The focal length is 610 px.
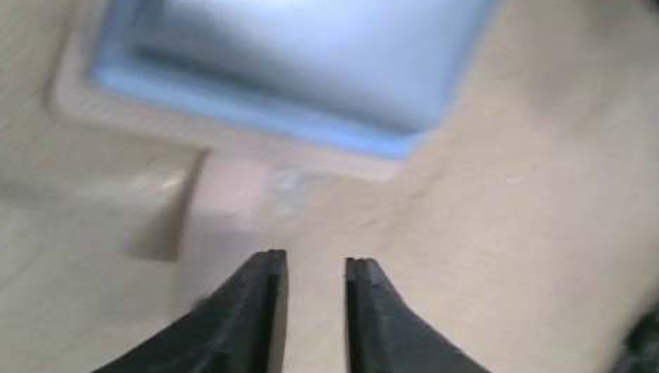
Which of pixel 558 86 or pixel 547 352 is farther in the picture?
pixel 547 352

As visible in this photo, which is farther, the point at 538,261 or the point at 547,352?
the point at 547,352

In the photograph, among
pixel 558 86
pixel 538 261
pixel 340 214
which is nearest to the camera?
pixel 340 214

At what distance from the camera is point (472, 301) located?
265 mm

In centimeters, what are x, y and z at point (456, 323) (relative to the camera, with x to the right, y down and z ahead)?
(5.6, 6.0, 26.7)

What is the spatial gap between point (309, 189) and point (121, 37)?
7.5 cm

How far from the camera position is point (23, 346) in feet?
0.552

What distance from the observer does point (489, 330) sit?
0.932 feet

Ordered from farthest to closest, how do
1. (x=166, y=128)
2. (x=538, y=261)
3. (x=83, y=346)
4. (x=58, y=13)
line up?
(x=538, y=261) → (x=83, y=346) → (x=166, y=128) → (x=58, y=13)

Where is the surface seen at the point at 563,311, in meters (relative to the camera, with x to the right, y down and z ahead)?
(0.120, 0.064, 0.310)

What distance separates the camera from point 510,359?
30.8cm

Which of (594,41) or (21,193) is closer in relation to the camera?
(21,193)

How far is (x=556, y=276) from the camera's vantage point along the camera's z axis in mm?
290

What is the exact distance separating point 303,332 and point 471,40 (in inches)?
4.65

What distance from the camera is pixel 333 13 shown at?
0.469 ft

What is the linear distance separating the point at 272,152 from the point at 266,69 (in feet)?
0.109

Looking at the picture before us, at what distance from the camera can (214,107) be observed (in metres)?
0.154

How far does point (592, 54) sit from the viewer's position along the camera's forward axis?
0.222 metres

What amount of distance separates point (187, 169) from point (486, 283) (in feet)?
0.497

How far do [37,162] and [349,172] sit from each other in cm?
8.9

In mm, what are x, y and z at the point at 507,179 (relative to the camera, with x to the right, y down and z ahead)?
(69, -3, 234)

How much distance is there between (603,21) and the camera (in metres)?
0.216

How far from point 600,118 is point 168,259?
0.178 metres
